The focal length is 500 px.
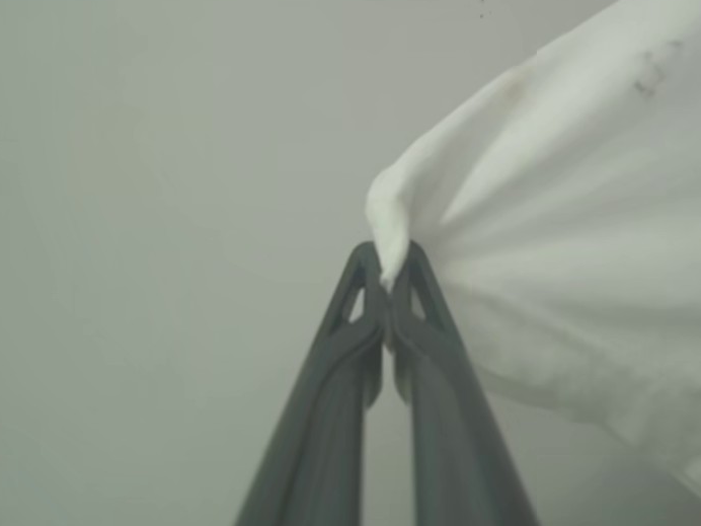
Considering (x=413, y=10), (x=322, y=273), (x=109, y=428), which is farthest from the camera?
(x=109, y=428)

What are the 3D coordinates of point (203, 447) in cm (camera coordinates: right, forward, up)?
(-16.4, 58.8, -20.5)

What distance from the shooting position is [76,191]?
1.683 feet

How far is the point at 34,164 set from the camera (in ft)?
1.666

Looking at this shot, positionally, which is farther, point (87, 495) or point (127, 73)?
point (87, 495)

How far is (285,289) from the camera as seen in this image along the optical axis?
526 mm

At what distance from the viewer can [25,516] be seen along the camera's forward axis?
63.3 centimetres

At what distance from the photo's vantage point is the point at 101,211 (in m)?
0.517

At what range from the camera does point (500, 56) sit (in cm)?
44.4

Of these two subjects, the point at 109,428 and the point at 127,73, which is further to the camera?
the point at 109,428

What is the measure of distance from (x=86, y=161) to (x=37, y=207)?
0.236ft

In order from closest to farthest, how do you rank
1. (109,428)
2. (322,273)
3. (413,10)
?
(413,10) → (322,273) → (109,428)

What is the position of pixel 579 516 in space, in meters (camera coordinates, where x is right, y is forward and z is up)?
(0.268, 0.574, -0.299)

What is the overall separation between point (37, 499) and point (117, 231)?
34.9 cm

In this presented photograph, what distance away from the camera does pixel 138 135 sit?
0.492 meters

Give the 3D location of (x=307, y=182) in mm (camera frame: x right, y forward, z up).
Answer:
(-43, 493, 80)

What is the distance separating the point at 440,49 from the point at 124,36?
29.7 cm

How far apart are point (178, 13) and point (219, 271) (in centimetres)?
25.1

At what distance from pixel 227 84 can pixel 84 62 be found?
0.447ft

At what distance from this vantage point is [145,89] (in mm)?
479

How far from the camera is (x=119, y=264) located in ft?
1.749

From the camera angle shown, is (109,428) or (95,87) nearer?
(95,87)

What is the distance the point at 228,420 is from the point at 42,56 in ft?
1.356
